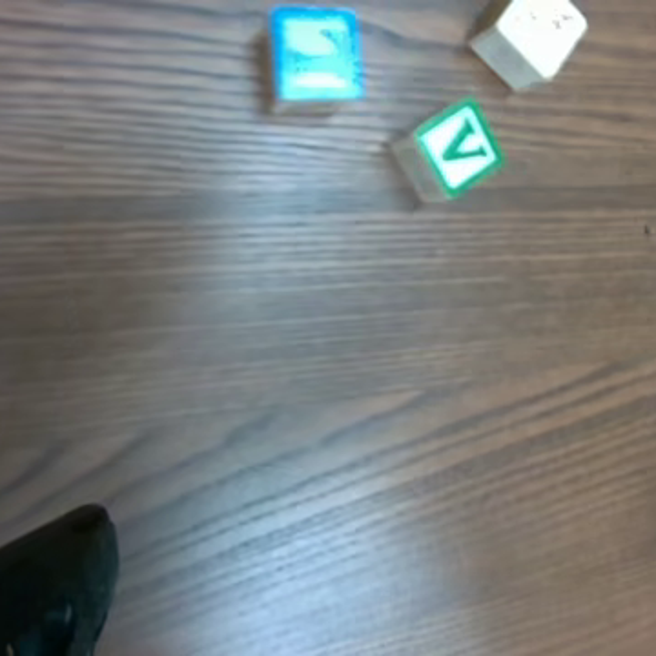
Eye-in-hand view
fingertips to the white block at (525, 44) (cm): 20.6
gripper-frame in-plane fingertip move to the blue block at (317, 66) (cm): left by 3.4; up by 6.4
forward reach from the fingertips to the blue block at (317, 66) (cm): 15.5
